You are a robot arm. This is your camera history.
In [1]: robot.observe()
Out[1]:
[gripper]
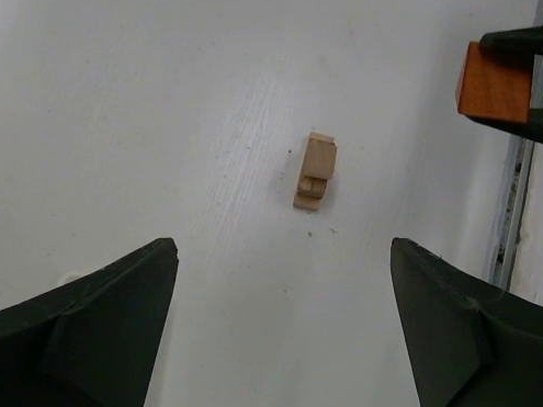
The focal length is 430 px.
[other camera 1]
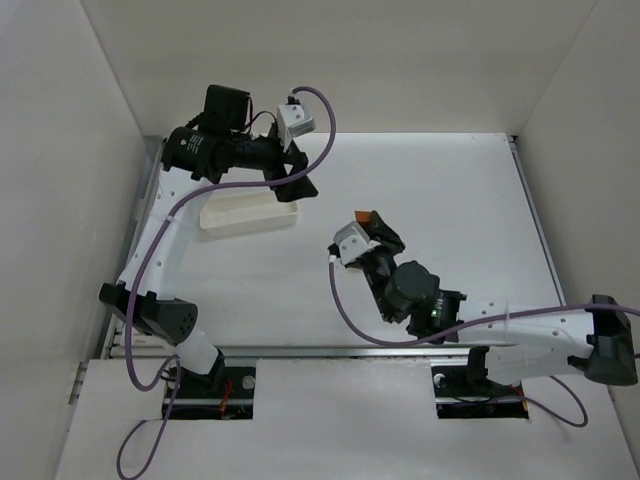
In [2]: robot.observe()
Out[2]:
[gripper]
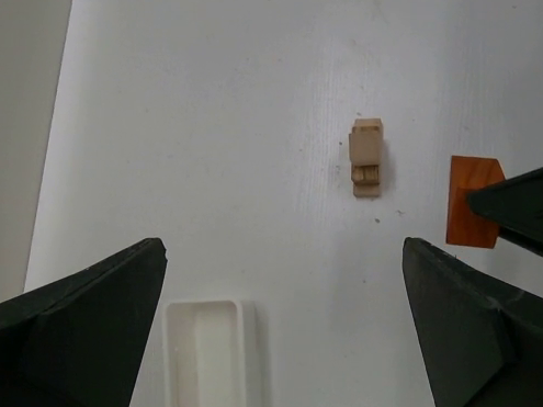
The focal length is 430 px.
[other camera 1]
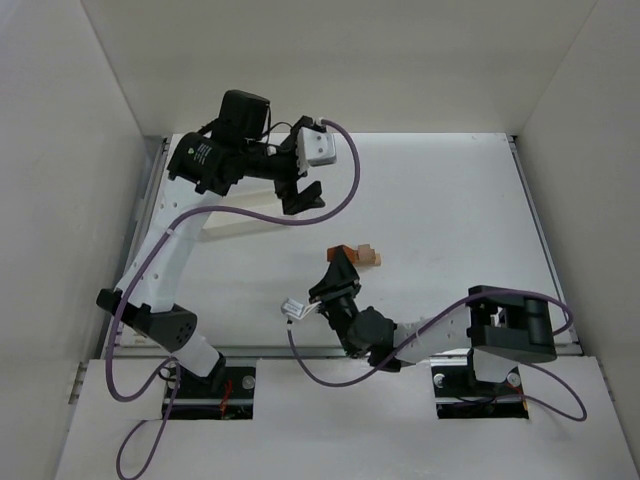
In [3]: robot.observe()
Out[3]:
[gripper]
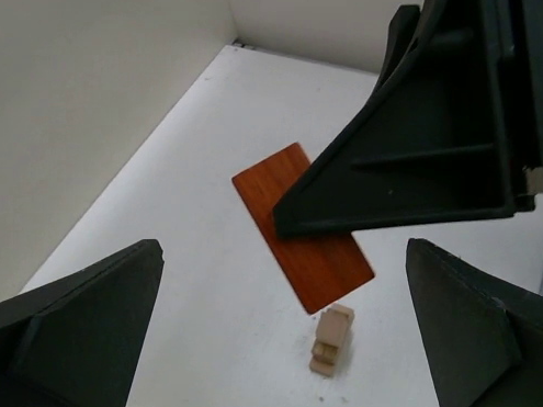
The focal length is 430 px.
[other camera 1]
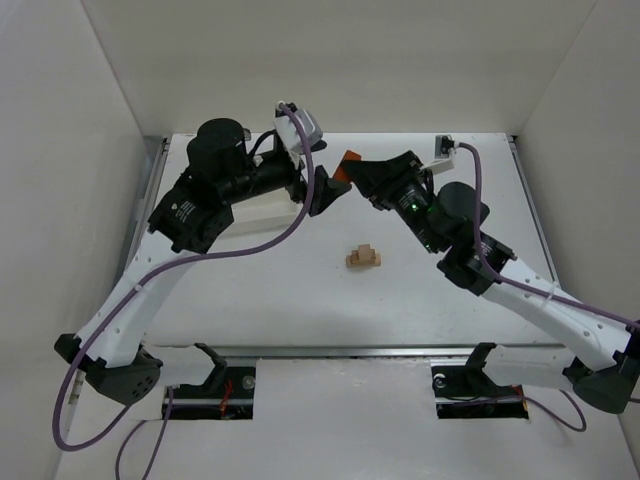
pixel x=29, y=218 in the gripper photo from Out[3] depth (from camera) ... 0.660 m
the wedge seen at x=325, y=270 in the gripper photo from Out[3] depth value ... 0.159 m
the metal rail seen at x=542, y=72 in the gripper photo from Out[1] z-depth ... 0.532 m
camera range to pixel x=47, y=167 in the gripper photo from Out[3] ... 0.660 m
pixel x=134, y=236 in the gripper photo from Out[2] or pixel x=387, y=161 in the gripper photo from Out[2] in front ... pixel x=387, y=161 in the gripper photo from Out[2]
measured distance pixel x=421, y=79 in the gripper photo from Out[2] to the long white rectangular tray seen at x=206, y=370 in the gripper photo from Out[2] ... 0.433 m
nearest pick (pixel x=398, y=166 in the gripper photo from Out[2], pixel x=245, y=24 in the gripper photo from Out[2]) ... pixel x=398, y=166 in the gripper photo from Out[2]
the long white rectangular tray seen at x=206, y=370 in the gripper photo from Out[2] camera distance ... 0.529 m
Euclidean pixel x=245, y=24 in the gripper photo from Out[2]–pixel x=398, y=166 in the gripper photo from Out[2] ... 0.280 m
